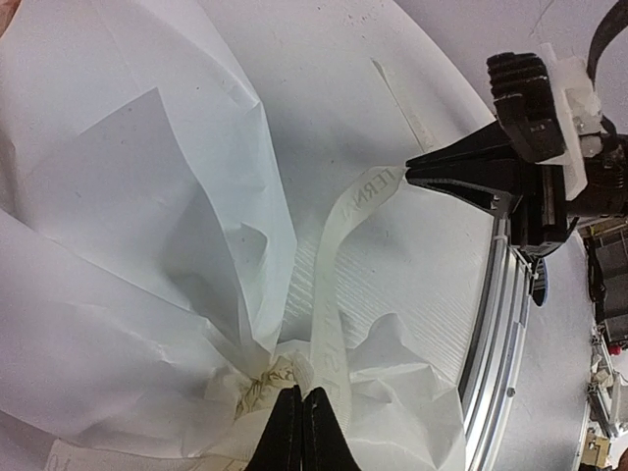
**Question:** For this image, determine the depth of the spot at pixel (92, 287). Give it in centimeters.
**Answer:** I'd estimate 14.7 centimeters.

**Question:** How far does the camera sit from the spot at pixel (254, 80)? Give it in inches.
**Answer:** 9.5 inches, roughly.

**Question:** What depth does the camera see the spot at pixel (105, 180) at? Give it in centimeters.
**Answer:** Approximately 16.7 centimeters.

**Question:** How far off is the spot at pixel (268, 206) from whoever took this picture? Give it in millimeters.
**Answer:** 216 millimeters, roughly.

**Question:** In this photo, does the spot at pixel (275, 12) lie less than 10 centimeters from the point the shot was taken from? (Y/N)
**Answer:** N

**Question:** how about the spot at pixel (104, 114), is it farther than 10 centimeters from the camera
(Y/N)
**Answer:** Y

